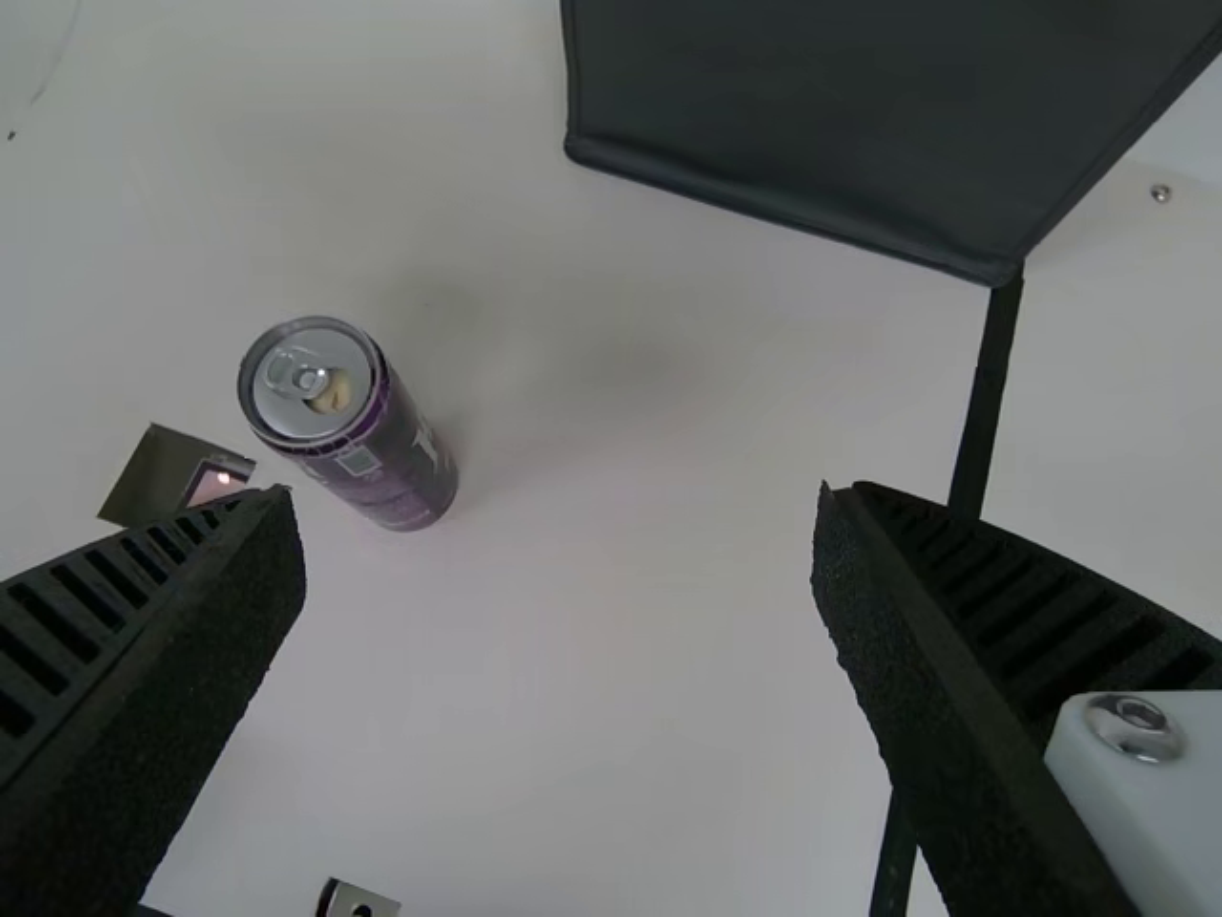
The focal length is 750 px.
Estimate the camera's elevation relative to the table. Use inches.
16.3
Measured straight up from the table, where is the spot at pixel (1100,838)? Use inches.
13.8
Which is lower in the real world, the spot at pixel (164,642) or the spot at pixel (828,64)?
spot at pixel (828,64)
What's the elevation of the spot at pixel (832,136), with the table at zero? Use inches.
3.0
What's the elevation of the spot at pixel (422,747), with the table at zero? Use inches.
0.0
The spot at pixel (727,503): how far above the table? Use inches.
0.0
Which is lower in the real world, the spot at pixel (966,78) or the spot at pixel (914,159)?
spot at pixel (914,159)
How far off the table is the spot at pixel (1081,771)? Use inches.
13.8
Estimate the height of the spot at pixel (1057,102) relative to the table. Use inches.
5.2
